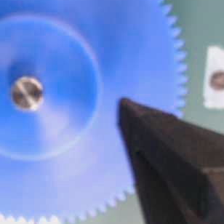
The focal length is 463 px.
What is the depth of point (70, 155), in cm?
18.9
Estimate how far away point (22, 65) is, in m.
0.174
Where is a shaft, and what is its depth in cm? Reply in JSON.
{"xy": [27, 92], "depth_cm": 15.9}
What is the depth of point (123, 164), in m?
0.189
